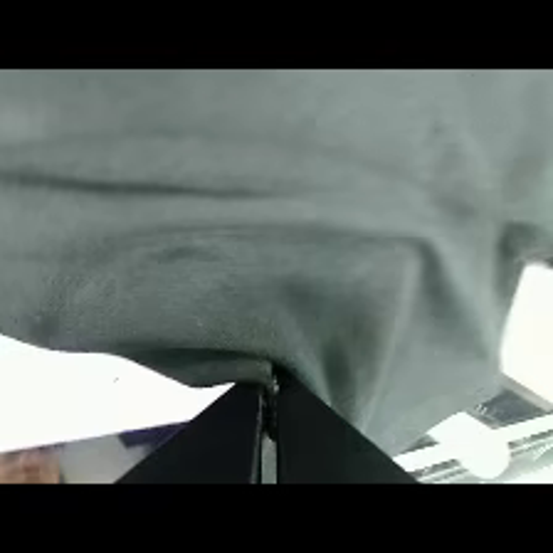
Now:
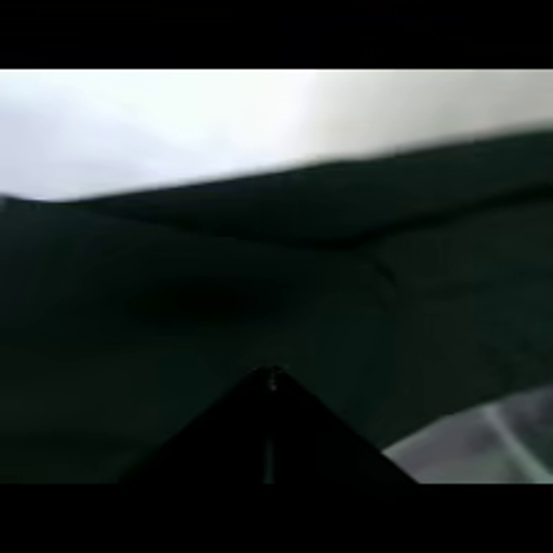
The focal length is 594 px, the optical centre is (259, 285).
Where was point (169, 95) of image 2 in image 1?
out of view
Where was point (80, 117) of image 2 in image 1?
out of view
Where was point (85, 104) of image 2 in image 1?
out of view
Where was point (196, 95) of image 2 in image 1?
out of view
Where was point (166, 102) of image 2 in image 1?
out of view
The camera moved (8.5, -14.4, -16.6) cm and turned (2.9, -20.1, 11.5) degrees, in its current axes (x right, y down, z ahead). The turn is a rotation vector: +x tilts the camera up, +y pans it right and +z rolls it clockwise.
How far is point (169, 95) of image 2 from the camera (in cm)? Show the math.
Match in image 1: out of view, so can't triangulate
Estimated depth ≈ 25.9 cm
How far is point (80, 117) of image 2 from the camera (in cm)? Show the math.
Match in image 1: out of view, so can't triangulate
Estimated depth ≈ 25.4 cm
